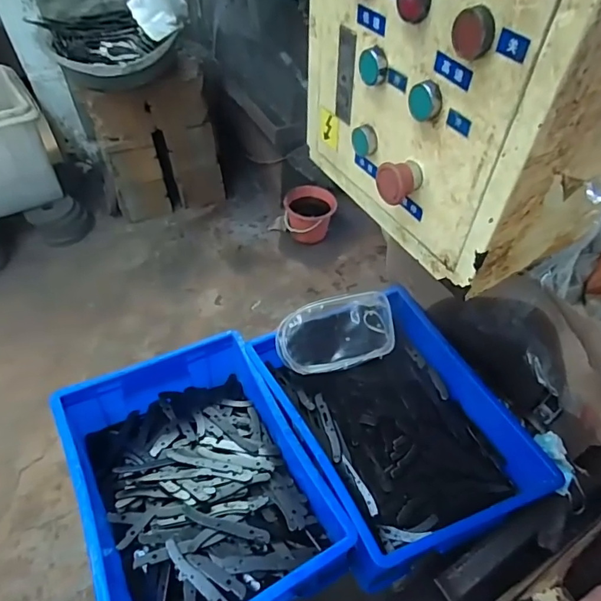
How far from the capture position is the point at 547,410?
25.78 inches

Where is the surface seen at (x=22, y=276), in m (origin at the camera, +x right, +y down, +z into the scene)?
(-1.085, -0.081, 1.856)

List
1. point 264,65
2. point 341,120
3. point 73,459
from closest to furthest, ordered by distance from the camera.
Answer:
point 341,120
point 73,459
point 264,65

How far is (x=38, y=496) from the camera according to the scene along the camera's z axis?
1.25 meters

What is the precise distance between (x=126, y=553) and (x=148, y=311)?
49.43 inches

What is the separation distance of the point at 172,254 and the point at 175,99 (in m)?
0.59

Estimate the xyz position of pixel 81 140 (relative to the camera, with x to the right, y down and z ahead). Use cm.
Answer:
(-100.3, -71.8, 225.1)

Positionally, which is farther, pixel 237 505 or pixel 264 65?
pixel 264 65

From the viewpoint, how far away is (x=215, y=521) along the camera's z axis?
590 millimetres

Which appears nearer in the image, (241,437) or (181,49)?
(241,437)

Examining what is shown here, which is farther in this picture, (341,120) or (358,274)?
(358,274)

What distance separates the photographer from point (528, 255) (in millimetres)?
464

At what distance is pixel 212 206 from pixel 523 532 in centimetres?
187.7

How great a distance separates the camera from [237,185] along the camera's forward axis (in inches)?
89.83

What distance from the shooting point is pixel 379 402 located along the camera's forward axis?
2.448 ft

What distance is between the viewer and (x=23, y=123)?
5.986 ft

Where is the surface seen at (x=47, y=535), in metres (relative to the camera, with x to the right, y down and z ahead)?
(-0.695, 0.652, 1.223)

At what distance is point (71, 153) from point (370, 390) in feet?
6.86

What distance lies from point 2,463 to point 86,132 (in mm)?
1514

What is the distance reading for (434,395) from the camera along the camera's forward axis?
74.8cm

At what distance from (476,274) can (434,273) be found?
0.186 feet

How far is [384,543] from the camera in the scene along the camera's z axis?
2.003 ft

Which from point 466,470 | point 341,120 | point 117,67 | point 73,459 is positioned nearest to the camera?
point 341,120
